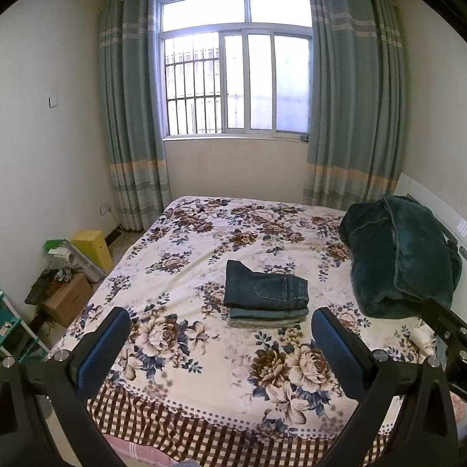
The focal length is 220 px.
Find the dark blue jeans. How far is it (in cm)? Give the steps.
Position in the image: (249, 289)
Edge pixels: (225, 283), (307, 292)
Span in the image = √((307 − 225)² + (292 − 283)²) = 82 px
Real span ≈ 30.2 cm
Depth = focal length × real span ÷ span in the image = 220 × 30.2 ÷ 82 = 81.0 cm
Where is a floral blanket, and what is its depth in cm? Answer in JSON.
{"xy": [197, 388], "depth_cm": 57.7}
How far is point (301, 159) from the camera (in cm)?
163.9
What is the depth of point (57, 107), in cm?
108.0
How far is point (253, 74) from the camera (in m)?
1.427
